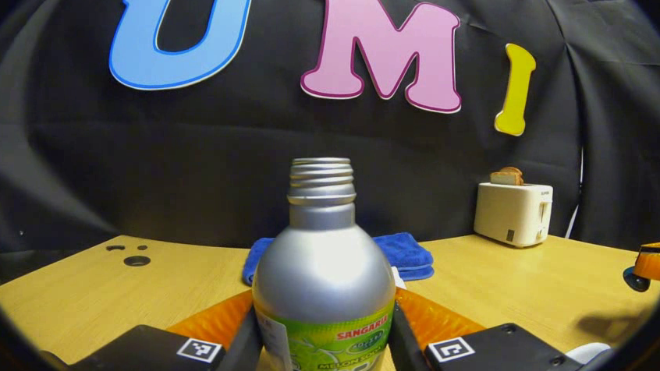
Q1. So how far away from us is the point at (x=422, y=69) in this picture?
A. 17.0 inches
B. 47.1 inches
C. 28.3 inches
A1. A.

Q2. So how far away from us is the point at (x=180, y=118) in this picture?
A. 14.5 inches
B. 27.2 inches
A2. A.

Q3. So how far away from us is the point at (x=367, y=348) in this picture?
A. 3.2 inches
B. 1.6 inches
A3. A.

